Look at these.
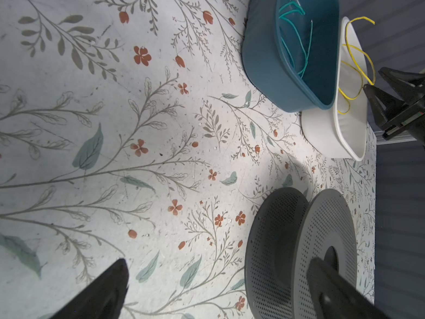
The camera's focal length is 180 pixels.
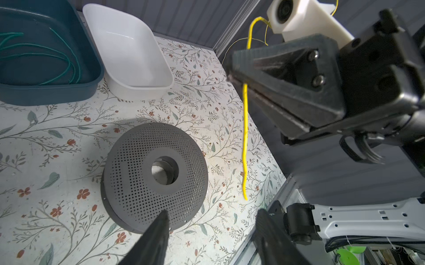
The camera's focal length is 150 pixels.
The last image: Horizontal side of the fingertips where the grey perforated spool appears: left
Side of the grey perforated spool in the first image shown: right.
